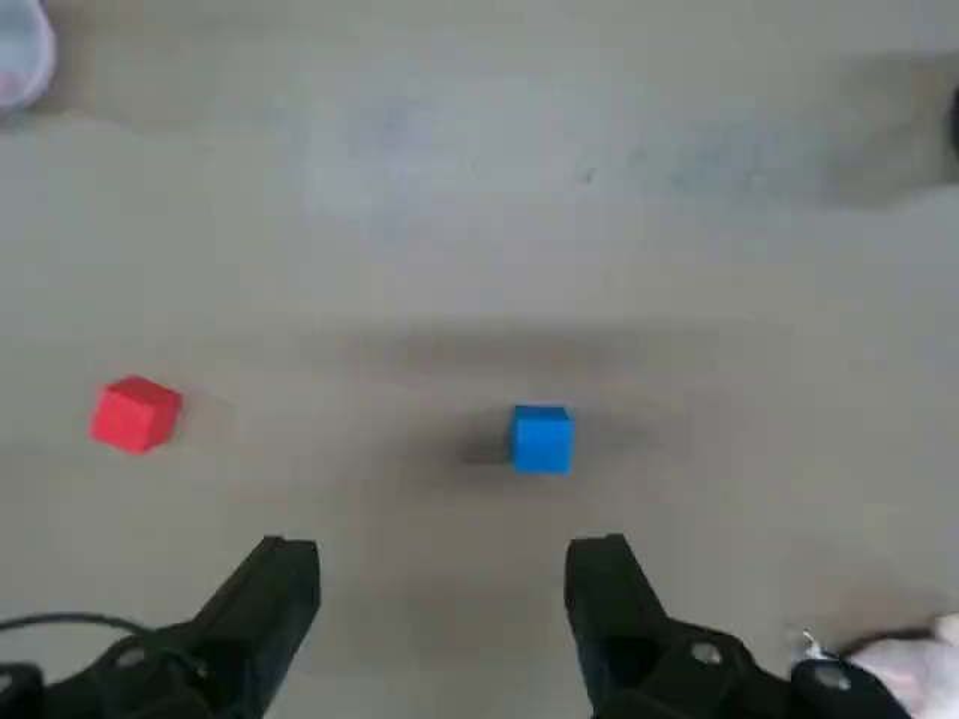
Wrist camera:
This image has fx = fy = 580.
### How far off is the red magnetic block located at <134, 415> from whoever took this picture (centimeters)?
approximately 36.0 centimeters

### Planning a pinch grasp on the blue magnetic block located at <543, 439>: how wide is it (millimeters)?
approximately 39 millimeters

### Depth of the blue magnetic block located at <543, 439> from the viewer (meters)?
approximately 0.370 meters

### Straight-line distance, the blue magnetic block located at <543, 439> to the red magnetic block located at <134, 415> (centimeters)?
approximately 25.7 centimeters

